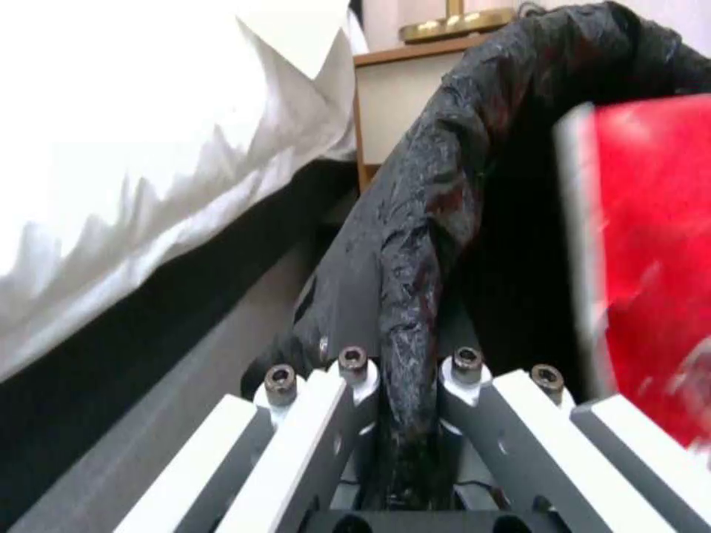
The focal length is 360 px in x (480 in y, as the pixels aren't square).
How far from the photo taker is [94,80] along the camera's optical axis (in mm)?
319

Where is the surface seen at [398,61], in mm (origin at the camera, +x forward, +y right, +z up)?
(678, 78, 293)

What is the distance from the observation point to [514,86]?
0.134m

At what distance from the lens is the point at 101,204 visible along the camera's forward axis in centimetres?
31.6

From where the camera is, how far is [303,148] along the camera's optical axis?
0.611m

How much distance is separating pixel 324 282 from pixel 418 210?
3.9 centimetres

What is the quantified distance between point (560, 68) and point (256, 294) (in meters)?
0.603

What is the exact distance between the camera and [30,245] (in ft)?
0.881

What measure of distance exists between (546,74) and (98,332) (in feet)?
1.385

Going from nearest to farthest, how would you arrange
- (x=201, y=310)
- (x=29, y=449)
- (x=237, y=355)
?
(x=29, y=449) → (x=201, y=310) → (x=237, y=355)

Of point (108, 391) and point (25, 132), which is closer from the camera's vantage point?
point (25, 132)

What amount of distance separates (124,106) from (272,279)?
432 millimetres

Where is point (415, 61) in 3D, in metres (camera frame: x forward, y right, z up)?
(0.666, 0.106, 0.289)

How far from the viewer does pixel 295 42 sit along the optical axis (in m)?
0.471

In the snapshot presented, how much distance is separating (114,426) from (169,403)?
65 mm

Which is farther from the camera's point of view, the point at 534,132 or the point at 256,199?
the point at 256,199

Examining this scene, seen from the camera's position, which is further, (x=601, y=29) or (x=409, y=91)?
(x=409, y=91)

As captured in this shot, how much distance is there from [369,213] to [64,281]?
294 millimetres

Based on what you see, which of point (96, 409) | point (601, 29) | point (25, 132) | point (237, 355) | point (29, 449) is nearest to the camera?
point (601, 29)

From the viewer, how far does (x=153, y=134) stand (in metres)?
0.361

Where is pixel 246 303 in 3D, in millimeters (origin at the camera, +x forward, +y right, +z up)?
(634, -193, -42)

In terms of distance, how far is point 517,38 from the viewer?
13.3 centimetres

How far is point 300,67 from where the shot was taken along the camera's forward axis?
1.542 feet
